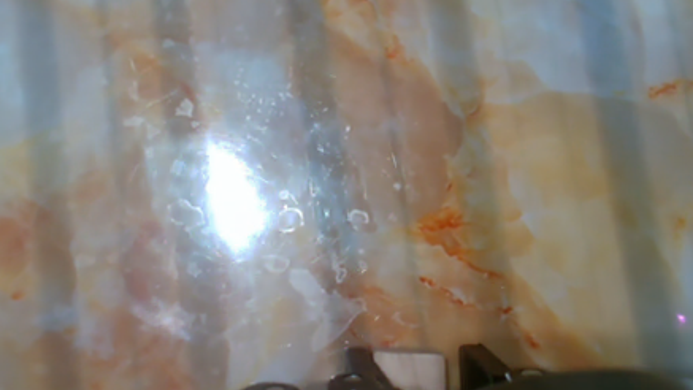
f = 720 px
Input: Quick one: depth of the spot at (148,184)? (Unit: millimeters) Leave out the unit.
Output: 228
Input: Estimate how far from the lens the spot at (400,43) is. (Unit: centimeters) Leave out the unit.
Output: 23.3
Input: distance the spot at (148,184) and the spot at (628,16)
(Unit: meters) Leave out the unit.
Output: 0.162
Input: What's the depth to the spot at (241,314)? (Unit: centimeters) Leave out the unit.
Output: 22.3
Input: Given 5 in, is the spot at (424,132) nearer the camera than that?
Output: No
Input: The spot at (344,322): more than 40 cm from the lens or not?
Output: No
